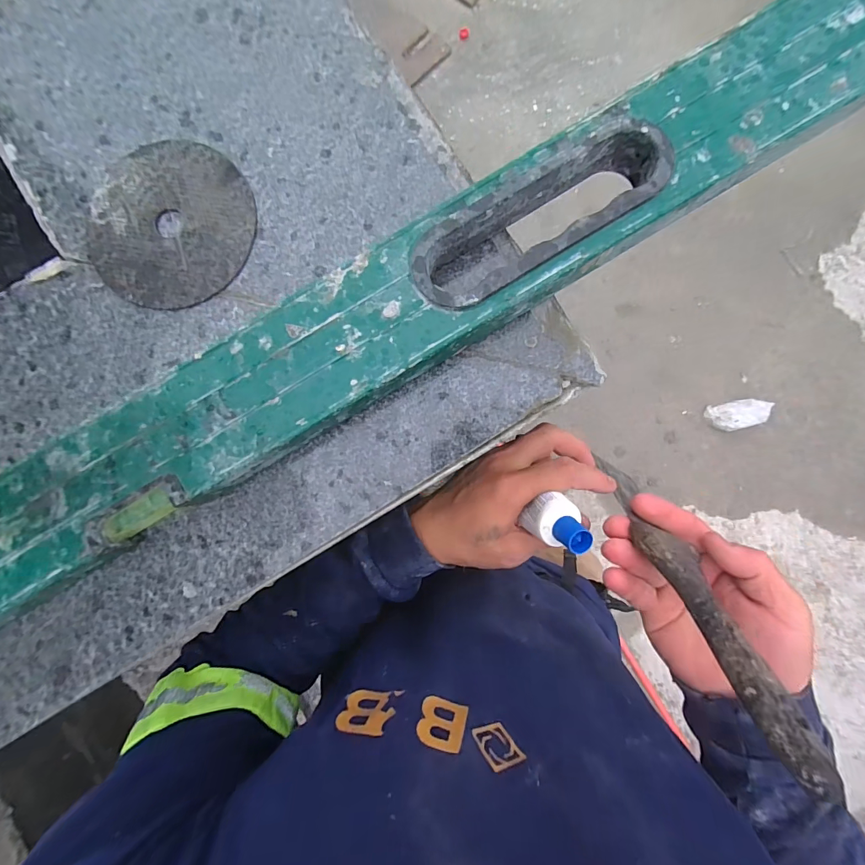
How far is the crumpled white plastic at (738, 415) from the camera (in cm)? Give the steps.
Opposite edges: (704, 418), (774, 403)
Real span ~ 23.2 cm
Apparent span = sqrt((774 - 704)**2 + (418 - 403)**2) = 72 px
Focal length ~ 410 px
Distance from the camera = focal length * real span / apparent span = 410 * 23.2 / 72 = 132.1 cm
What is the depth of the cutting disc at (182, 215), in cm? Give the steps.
Opposite edges: (86, 226), (257, 226)
Real span ~ 9.0 cm
Apparent span = 257 - 86 = 171 px
Distance from the camera = focal length * real span / apparent span = 410 * 9.0 / 171 = 21.6 cm
